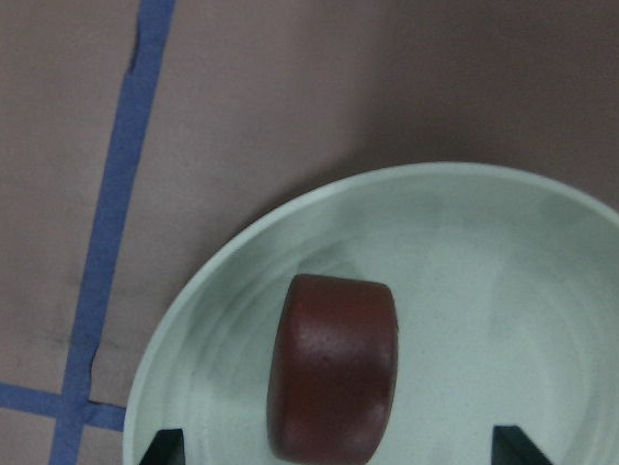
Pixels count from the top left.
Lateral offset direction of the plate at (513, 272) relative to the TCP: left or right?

right

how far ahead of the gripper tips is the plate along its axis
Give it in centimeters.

2.2 cm

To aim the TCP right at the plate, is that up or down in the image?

up

